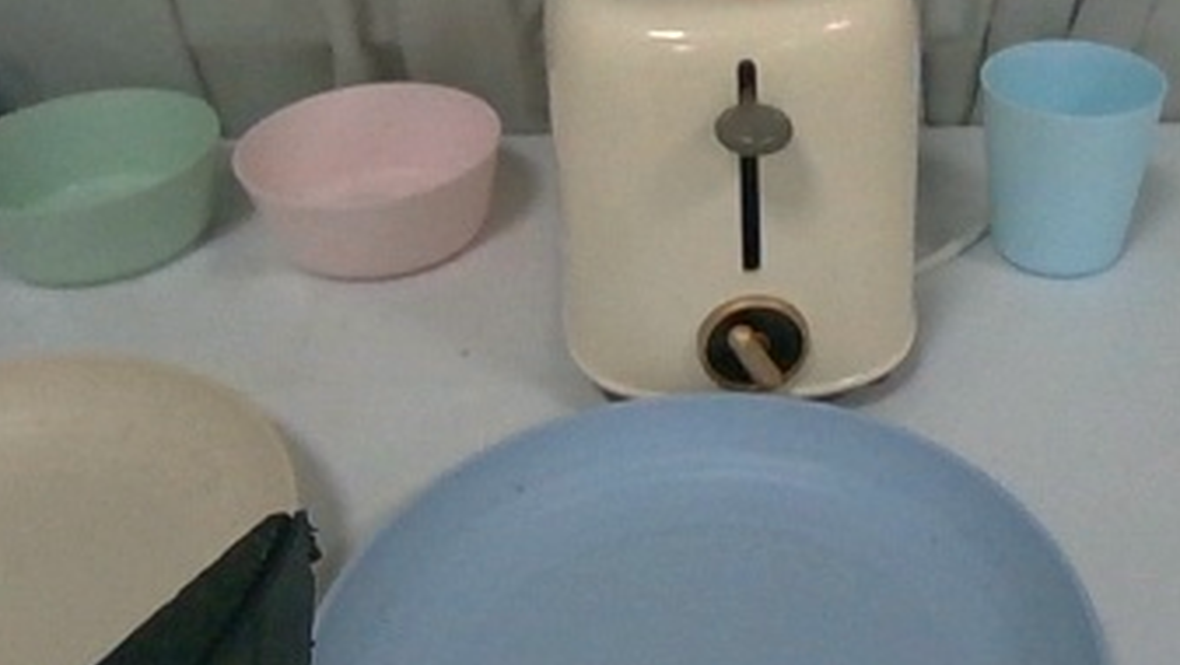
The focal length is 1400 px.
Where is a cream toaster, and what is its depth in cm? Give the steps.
Position in the image: (730, 96)
Edges: (551, 117), (915, 117)
Span in the image = 915 - 551 = 364 px
Real span: about 12.6 cm
Depth = focal length * real span / span in the image = 1400 * 12.6 / 364 = 48.5 cm
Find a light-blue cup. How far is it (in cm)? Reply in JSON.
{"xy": [1073, 138], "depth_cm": 57.4}
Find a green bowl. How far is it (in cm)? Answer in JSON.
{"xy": [92, 208], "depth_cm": 59.8}
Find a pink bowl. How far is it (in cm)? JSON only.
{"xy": [341, 141], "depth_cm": 68.2}
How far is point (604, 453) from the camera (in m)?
0.488
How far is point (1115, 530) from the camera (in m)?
0.477
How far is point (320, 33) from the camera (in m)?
0.696
